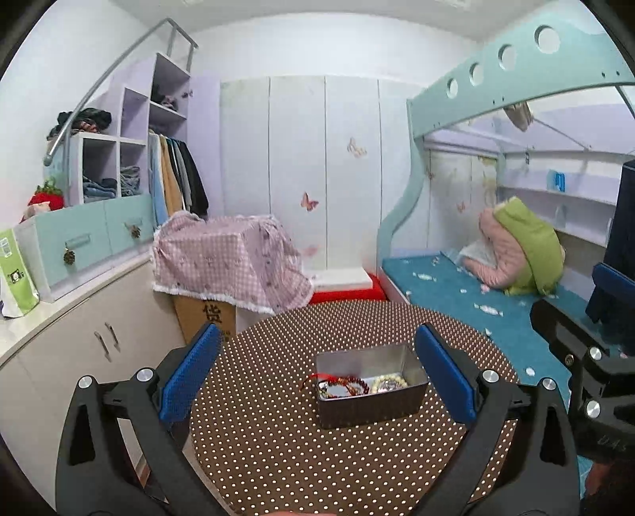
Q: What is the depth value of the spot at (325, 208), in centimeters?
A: About 169cm
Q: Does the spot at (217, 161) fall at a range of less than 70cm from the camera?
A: No
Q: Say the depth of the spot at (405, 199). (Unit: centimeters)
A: About 166cm
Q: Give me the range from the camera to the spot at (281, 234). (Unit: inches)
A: About 57in
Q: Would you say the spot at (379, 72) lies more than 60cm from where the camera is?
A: Yes
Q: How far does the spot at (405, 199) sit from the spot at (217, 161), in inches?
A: About 53in
